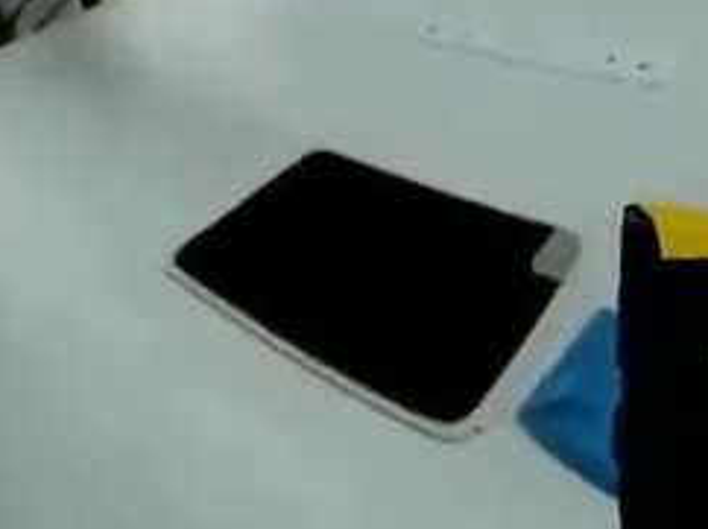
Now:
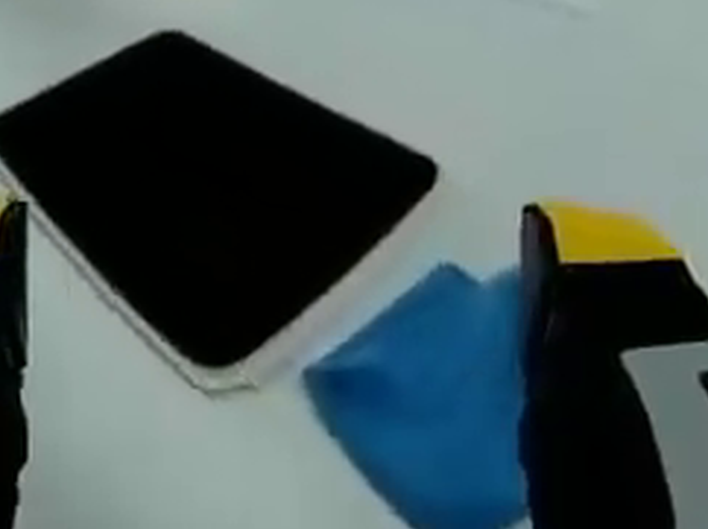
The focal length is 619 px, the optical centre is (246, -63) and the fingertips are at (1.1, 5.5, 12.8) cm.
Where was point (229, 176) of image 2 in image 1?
[413, 271]
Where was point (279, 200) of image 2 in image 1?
[460, 284]
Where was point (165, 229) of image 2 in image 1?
[373, 322]
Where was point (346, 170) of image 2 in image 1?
[505, 253]
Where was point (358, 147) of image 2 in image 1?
[510, 231]
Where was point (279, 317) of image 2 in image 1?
[489, 374]
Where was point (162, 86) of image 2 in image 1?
[326, 201]
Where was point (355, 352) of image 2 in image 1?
[554, 387]
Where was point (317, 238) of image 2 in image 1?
[500, 308]
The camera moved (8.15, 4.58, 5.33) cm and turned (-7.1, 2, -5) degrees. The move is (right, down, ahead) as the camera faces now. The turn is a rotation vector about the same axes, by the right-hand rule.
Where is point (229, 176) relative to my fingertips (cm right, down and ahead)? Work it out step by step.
In image 1: (413, 271)
Lens distortion: too large to triangulate
Depth ≈ 29.9 cm
Right of the camera ≈ -0.9 cm
Down from the camera ≈ 12.2 cm
From the fingertips = (right, down, depth) − fingertips = (-0.9, 12.2, 29.9) − (1.1, 5.5, 12.8) = (-2.0, 6.7, 17.1) cm
Between the fingers? no
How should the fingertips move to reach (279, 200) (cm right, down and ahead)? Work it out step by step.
In image 1: (460, 284)
Lens distortion: too large to triangulate
Depth ≈ 28.1 cm
Right of the camera ≈ 1.6 cm
Down from the camera ≈ 12.8 cm
From the fingertips = (right, down, depth) − fingertips = (1.6, 12.8, 28.1) − (1.1, 5.5, 12.8) = (0.5, 7.3, 15.3) cm
Between the fingers? no
